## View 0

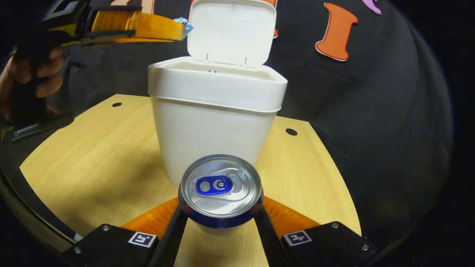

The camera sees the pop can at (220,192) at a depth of 10.1 centimeters.
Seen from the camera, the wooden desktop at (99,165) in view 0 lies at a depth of 30.6 centimeters.
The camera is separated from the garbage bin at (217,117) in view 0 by 21.1 centimeters.
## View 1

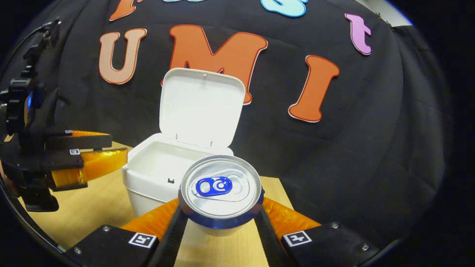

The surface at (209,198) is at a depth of 10.0 centimeters.
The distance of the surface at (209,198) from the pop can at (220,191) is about 1.0 centimeters.
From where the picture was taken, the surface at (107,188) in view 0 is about 26.0 centimeters away.
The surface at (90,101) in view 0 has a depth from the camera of 56.9 centimeters.
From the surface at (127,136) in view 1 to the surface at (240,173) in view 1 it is 80.5 centimeters.
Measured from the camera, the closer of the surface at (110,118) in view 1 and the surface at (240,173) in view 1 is the surface at (240,173) in view 1.
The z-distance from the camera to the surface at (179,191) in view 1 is 10.4 centimeters.
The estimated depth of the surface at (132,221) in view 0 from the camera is 7.7 centimeters.
